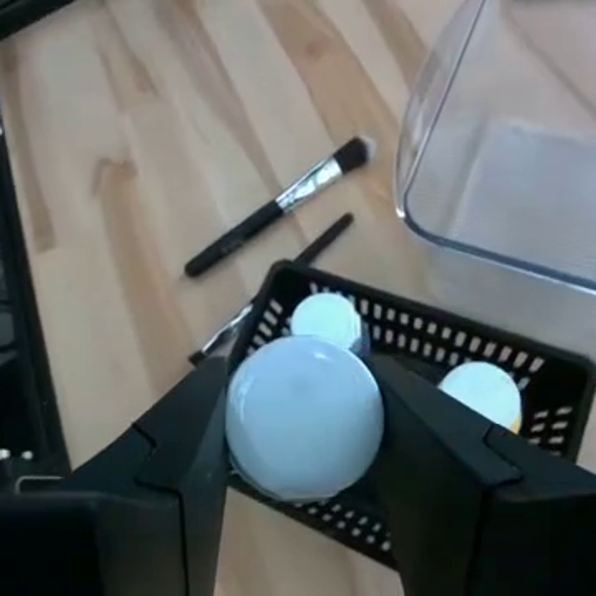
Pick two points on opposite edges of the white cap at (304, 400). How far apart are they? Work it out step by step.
Actual size ≈ 2.8 cm
Edge pixels: (304, 335), (304, 502)
Size in the image = 502 − 335 = 167 px
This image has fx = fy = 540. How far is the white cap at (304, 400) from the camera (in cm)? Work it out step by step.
Distance = focal length × actual size ÷ size in the image = 540 × 2.8 ÷ 167 = 9.1 cm
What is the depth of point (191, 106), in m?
0.402
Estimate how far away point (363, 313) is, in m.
0.277
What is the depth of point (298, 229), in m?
0.343
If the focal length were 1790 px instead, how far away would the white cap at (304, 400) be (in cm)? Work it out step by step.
Distance = focal length × actual size ÷ size in the image = 1790 × 2.8 ÷ 167 = 30.0 cm
